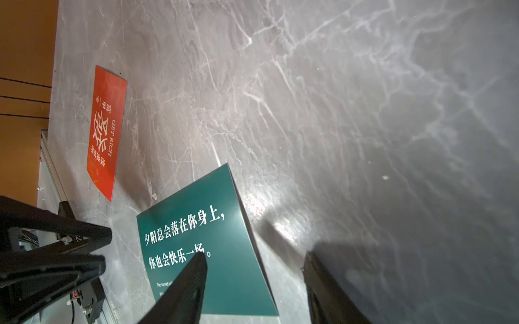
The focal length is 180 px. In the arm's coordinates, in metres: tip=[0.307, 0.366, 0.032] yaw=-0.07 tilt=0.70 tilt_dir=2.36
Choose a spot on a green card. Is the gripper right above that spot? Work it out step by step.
Green card: at (197, 220)
Where the gripper would land: (270, 247)
Error right in the image: about -0.064 m
Error up in the image: about 0.004 m
Image right, in the arm's axes = (cos(yaw), sin(yaw)) = (cos(-0.07), sin(-0.07)) = (0.998, -0.070)
Image up, in the arm's axes = (-sin(yaw), cos(yaw)) = (0.070, 0.998)
Move = error right * image right + error up * image up = -0.064 * (0.998, -0.070) + 0.004 * (0.070, 0.998) = (-0.064, 0.008) m
New position = tip + move = (0.307, 0.366) + (-0.064, 0.008) = (0.243, 0.374) m
Length of the move = sqrt((-0.064)^2 + 0.008^2) = 0.064 m
Lined up (within 0.02 m)? 0.064 >= 0.02, so no
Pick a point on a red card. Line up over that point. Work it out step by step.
Red card: at (110, 85)
Where the gripper would land: (270, 247)
Error right in the image: about -0.209 m
Error up in the image: about 0.127 m
Image right, in the arm's axes = (cos(yaw), sin(yaw)) = (cos(-0.07), sin(-0.07)) = (0.998, -0.070)
Image up, in the arm's axes = (-sin(yaw), cos(yaw)) = (0.070, 0.998)
Move = error right * image right + error up * image up = -0.209 * (0.998, -0.070) + 0.127 * (0.070, 0.998) = (-0.200, 0.141) m
New position = tip + move = (0.307, 0.366) + (-0.200, 0.141) = (0.107, 0.507) m
Length of the move = sqrt((-0.200)^2 + 0.141^2) = 0.245 m
Already lined up (within 0.02 m)? 0.245 >= 0.02, so no
